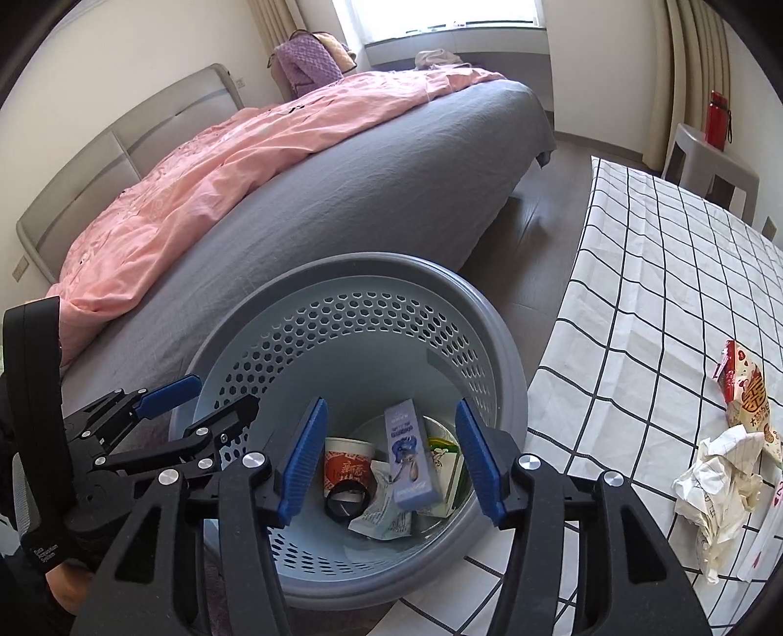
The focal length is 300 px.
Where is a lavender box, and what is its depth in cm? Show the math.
Pixel: (409, 455)
Edge pixels: (388, 461), (430, 450)
Apparent span = √((430 - 388)² + (461 - 450)²) = 43 px
Physical span ≈ 5.0 cm
Depth = focal length · physical span / apparent span = 300 · 5.0 / 43 = 34.9 cm
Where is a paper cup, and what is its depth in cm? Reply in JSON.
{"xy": [348, 463], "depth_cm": 34.4}
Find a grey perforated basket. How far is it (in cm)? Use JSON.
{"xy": [495, 338], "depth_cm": 16.8}
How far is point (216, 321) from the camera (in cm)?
26.7
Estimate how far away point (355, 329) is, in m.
0.314
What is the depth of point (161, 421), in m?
0.226
